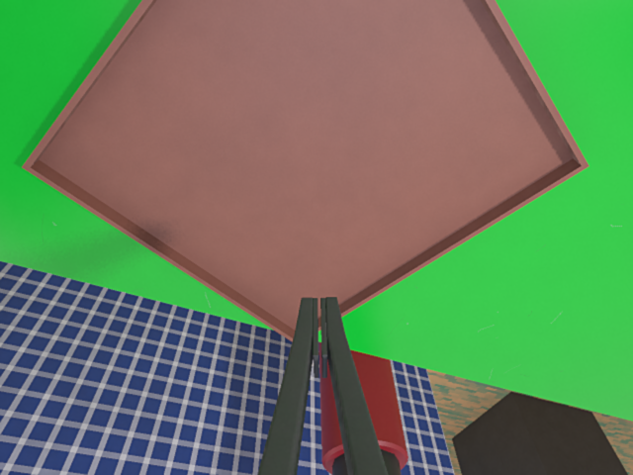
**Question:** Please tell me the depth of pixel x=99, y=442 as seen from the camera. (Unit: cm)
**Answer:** 53.6 cm.

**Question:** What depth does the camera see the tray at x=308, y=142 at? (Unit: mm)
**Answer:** 222 mm.

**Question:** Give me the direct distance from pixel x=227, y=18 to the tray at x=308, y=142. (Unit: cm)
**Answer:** 7.0 cm.

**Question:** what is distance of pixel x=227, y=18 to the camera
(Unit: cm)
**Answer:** 18.4 cm.

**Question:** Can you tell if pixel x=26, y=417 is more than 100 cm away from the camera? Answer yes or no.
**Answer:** No.

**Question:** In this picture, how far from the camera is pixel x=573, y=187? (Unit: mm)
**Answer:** 246 mm.

